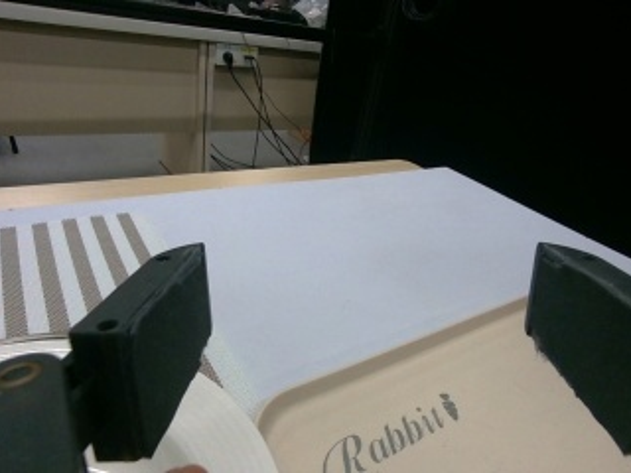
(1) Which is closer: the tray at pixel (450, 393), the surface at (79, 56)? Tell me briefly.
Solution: Should be the tray at pixel (450, 393).
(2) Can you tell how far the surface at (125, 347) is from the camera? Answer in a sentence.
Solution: The camera is 2.6 inches from the surface at (125, 347).
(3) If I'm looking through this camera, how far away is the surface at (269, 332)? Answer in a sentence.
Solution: The surface at (269, 332) sits about 12.1 inches away.
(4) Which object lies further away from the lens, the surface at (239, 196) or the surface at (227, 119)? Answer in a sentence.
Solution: The surface at (227, 119) sits farther back.
